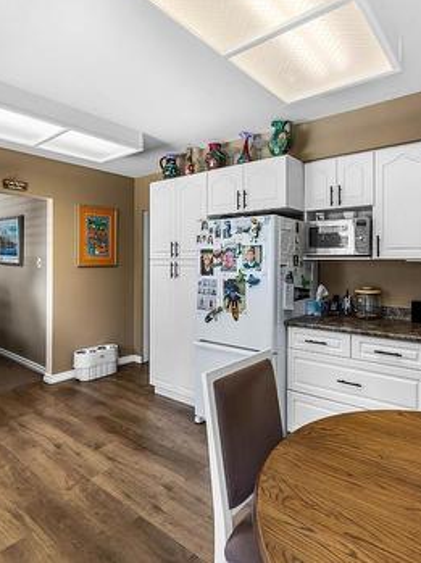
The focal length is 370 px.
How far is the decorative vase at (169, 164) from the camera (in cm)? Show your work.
Edge pixels: (170, 153), (170, 178)
True size ≈ 24.9 cm
Size in the image = 178 − 153 = 25 px
Distance from the camera = focal length × true size ÷ size in the image = 370 × 24.9 ÷ 25 = 368.5 cm
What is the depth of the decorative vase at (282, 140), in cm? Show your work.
Edge pixels: (281, 119), (278, 155)
True size ≈ 28.9 cm
Size in the image = √((281 − 278)² + (155 − 119)²) = 36 px
Distance from the camera = focal length × true size ÷ size in the image = 370 × 28.9 ÷ 36 = 297.0 cm
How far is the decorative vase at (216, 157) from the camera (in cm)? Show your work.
Edge pixels: (215, 142), (215, 168)
True size ≈ 24.1 cm
Size in the image = 168 − 142 = 26 px
Distance from the camera = focal length × true size ÷ size in the image = 370 × 24.1 ÷ 26 = 343.0 cm
